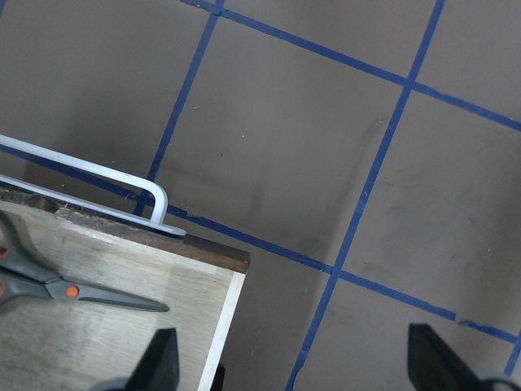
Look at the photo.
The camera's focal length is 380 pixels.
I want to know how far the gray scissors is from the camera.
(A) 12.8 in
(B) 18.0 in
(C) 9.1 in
A

